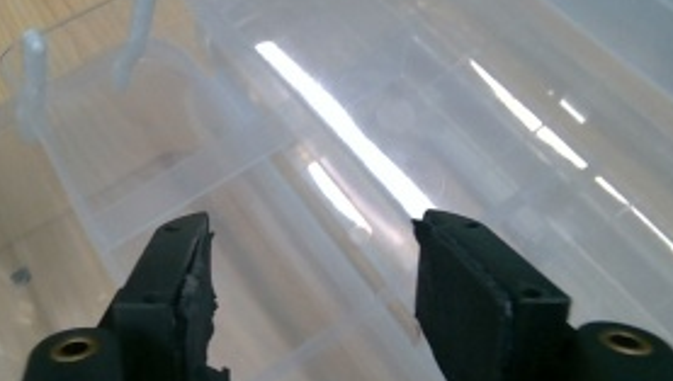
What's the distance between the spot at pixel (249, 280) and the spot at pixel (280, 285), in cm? around 2.0 centimeters
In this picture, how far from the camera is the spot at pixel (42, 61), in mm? around 225 millimeters
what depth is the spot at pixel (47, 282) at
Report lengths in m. around 0.319 meters
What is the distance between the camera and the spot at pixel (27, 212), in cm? around 34.1 centimeters
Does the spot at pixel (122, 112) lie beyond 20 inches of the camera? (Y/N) N
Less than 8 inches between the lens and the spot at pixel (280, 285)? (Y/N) N
